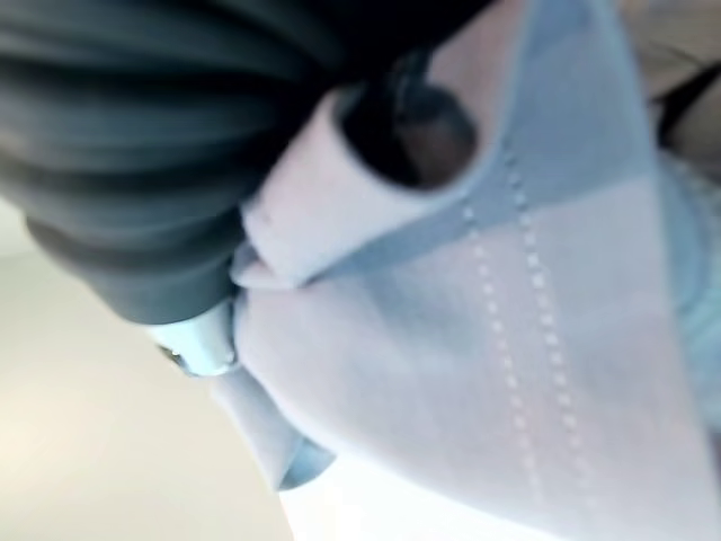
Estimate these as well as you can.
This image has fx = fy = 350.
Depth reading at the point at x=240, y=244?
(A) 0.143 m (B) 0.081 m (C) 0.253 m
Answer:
B
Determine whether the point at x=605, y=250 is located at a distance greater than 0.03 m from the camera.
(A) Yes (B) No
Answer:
A
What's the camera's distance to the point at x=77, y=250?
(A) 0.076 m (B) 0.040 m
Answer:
A
